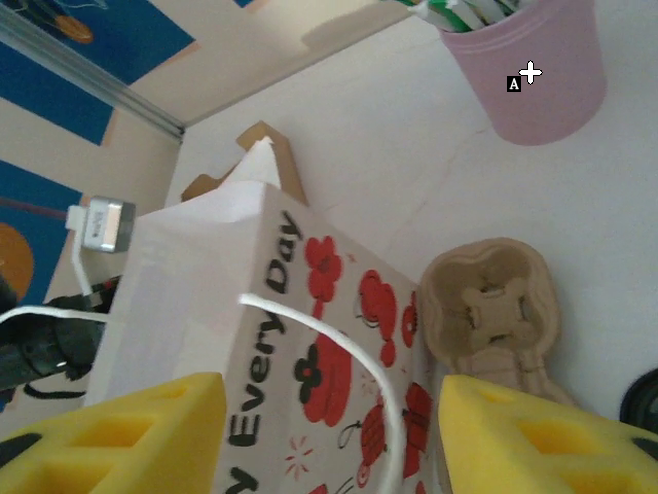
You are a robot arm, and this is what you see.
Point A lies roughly 0.321 m from the fingertips.
